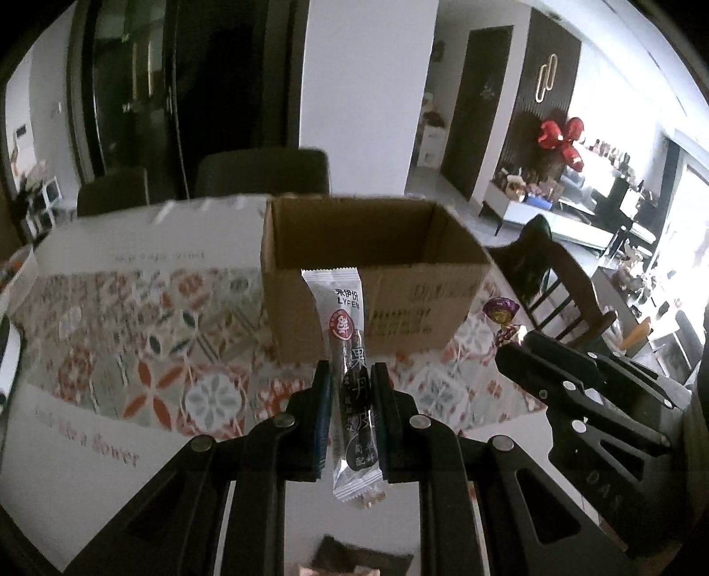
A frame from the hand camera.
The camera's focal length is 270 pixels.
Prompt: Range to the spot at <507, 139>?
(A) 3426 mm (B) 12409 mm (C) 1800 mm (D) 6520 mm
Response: (C) 1800 mm

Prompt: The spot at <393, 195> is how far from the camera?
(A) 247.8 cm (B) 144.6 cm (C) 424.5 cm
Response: (B) 144.6 cm

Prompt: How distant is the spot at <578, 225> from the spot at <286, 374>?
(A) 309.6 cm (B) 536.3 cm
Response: (A) 309.6 cm

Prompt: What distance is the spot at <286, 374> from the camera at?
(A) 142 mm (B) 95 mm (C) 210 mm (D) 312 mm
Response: (D) 312 mm

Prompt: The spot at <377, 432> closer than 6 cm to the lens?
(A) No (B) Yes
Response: (A) No

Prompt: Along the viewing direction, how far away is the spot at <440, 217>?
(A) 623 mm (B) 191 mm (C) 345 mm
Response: (C) 345 mm

